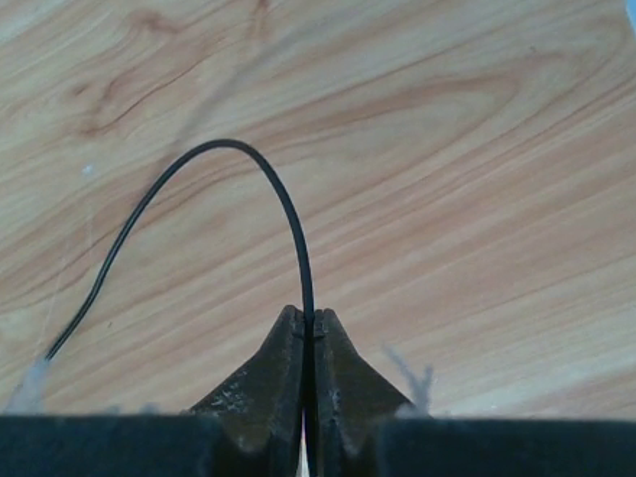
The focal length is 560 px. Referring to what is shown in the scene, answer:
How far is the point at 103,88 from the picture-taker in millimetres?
202

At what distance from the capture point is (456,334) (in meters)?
0.199

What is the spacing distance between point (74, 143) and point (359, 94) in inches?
4.16

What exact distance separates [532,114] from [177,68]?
4.80 inches

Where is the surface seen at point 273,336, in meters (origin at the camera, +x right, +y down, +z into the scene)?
(-0.009, 0.021, 0.120)

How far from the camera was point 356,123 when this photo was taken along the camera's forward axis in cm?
19.2

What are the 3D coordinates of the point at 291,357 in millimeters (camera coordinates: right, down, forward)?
(-5, 22, 105)

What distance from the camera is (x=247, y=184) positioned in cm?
20.1

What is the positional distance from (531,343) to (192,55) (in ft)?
0.509

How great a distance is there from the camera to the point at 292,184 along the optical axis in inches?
7.81

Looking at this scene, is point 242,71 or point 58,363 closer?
point 242,71

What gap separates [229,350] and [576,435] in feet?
0.615

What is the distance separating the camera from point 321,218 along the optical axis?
0.199m

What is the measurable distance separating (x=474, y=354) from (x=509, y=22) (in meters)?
0.113

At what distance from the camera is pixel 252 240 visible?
0.204 meters

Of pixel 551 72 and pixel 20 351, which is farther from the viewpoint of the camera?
pixel 20 351

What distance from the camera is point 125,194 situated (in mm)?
207

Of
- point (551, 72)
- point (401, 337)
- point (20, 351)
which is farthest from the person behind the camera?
point (20, 351)

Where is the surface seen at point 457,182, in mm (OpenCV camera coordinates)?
(47, -19, 191)

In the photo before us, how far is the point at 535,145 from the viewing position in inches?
7.32

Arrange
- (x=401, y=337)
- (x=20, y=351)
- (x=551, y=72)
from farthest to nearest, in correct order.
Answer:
(x=20, y=351) → (x=401, y=337) → (x=551, y=72)

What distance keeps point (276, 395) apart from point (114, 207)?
144 millimetres
